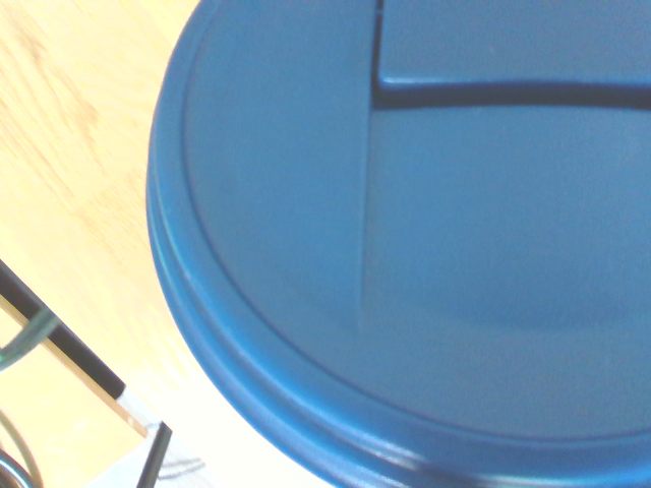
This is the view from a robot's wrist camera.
**Question:** Where along the depth axis is the point at (76, 55), counting from the camera?
[A] 8.0 inches [B] 11.7 inches
**Answer:** B

**Question:** Okay, the point at (148, 340) versus the point at (99, 129): which one's closer to the camera?
[A] the point at (148, 340) [B] the point at (99, 129)
**Answer:** B

**Question:** What's the distance from my viewpoint to the point at (87, 159)?
[A] 3.0 inches [B] 12.3 inches [C] 4.8 inches [D] 7.7 inches
**Answer:** B

**Question:** what is distance between the point at (87, 159) and the point at (148, 340)
[A] 3.0 inches [B] 4.3 inches
**Answer:** B

